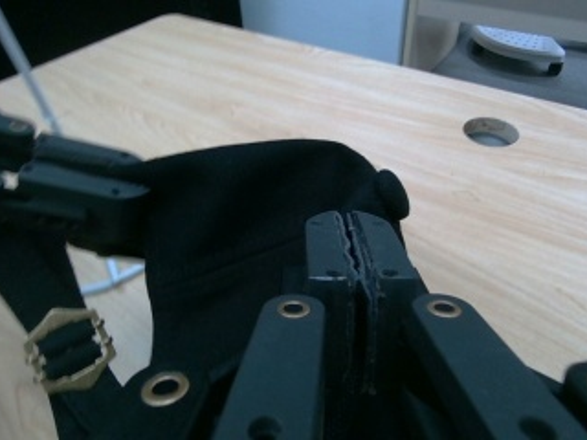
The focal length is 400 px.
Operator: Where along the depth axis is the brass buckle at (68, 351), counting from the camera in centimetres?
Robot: It's roughly 13.9 cm from the lens.
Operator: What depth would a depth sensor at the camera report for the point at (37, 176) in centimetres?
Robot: It's roughly 13.1 cm from the lens.
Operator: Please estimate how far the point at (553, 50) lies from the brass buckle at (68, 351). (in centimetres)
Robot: ~184.9 cm
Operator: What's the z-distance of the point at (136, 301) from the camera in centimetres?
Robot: Approximately 26.0 cm.
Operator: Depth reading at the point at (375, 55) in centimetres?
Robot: Maybe 141.0 cm.
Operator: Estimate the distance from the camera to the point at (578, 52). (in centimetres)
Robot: I'd say 160.1 cm.
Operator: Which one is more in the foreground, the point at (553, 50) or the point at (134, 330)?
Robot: The closer one is the point at (134, 330).
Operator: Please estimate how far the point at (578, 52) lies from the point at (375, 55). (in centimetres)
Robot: ~92.4 cm
